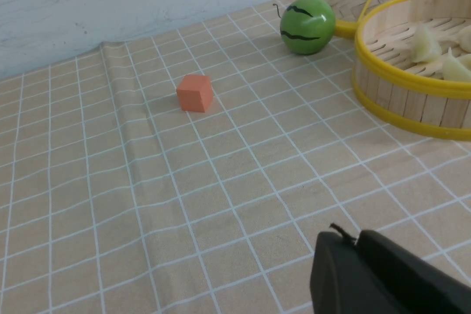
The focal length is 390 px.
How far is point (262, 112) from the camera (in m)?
0.50
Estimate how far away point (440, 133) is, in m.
0.41
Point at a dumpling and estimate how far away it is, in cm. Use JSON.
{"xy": [425, 46], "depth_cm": 46.0}
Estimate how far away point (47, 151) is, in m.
0.53
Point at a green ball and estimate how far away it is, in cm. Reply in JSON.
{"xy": [308, 15], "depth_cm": 53.1}
